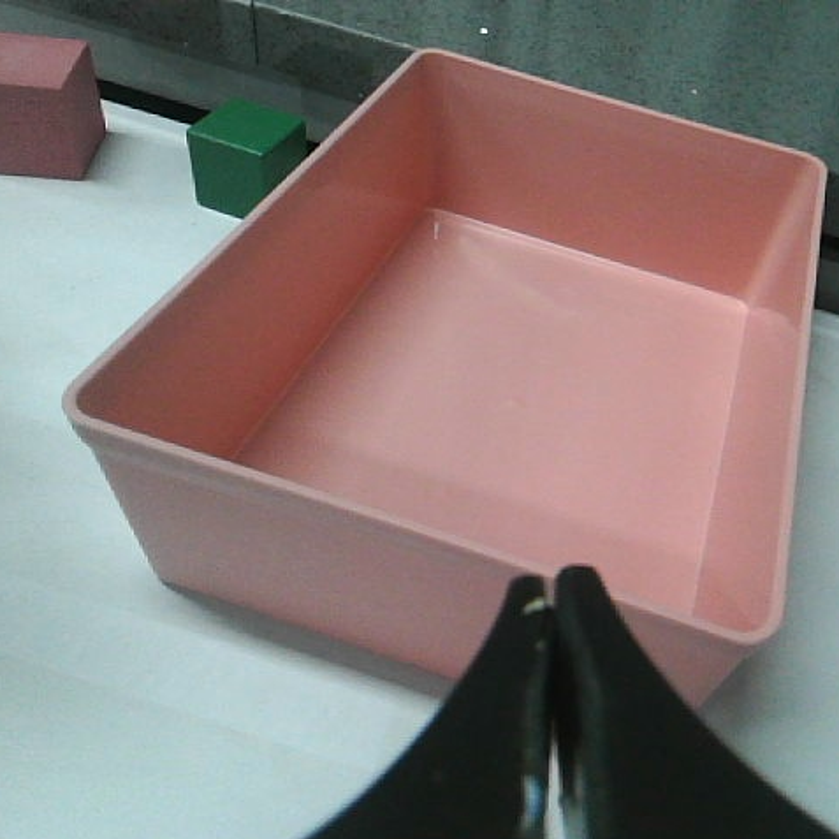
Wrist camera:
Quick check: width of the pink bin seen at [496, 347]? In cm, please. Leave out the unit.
23.8
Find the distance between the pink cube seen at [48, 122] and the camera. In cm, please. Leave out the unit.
49.6
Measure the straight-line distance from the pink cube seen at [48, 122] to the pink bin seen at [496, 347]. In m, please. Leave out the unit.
0.287
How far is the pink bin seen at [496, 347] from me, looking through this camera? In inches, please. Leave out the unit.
18.7
